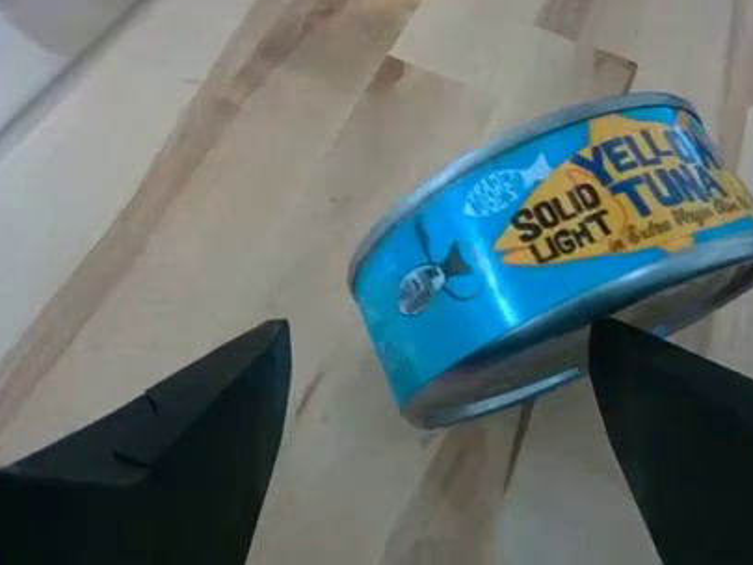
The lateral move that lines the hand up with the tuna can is 2.1 centimetres right.
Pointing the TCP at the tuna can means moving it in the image up.
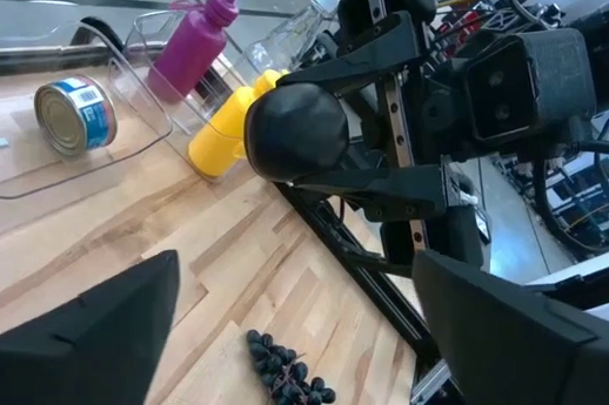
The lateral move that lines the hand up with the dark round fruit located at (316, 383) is 5.2 centimetres right.
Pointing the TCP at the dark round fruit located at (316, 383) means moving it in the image down.
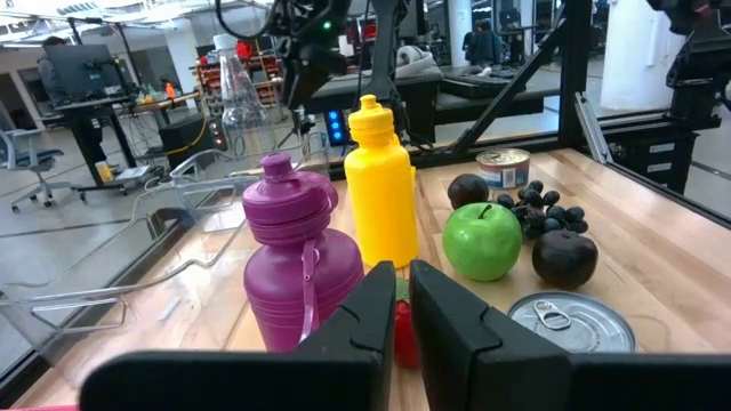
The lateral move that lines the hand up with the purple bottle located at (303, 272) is 4.5 centimetres left.
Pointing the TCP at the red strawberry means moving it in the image down.
